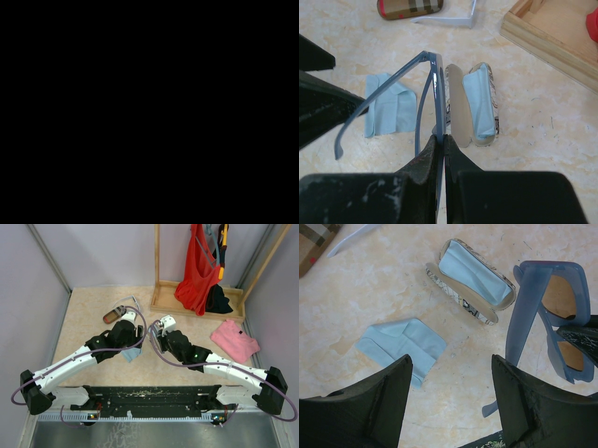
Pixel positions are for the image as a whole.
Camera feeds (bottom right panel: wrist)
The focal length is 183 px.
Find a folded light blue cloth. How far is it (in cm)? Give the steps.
Position in the image: (402, 345)
Opposite edges: (372, 324), (433, 364)
Span in the image = √((433 − 372)² + (364 − 324)²) = 73 px
True span ≈ 13.1 cm
Distance = focal length × true span ÷ span in the image = 183 × 13.1 ÷ 73 = 32.8 cm
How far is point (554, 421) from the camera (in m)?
0.058
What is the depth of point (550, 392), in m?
0.074
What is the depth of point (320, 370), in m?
0.318
